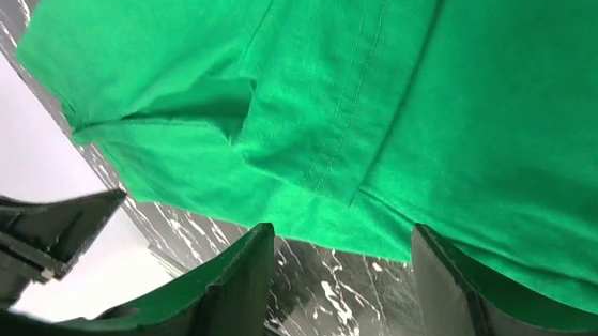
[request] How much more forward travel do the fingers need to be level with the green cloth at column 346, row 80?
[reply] 4.9 centimetres.
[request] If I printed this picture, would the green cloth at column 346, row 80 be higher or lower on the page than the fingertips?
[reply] Higher.
